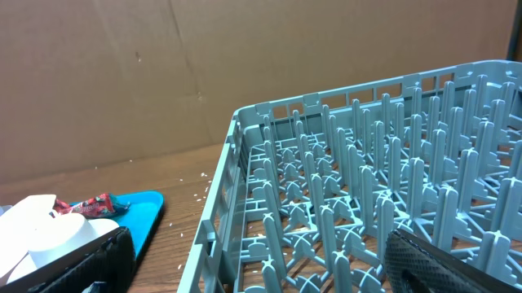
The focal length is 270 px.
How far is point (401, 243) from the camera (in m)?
0.085
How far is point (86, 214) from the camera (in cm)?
41.6
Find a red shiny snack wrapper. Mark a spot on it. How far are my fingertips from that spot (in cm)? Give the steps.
Where the fingertips would meet: at (258, 242), depth ≈ 9.5 cm
Red shiny snack wrapper: at (100, 207), depth ≈ 41.5 cm
Ahead = object depth - fingertip depth = 41.5 - 9.5 = 32.0 cm
Right of the fingertips ≈ -24.9 cm
Down from the fingertips ≈ 6.3 cm
Straight-line distance = √(ahead² + right² + down²) = √(32.0² + (-24.9)² + 6.3²) = 41.0 cm
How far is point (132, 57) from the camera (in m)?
0.555
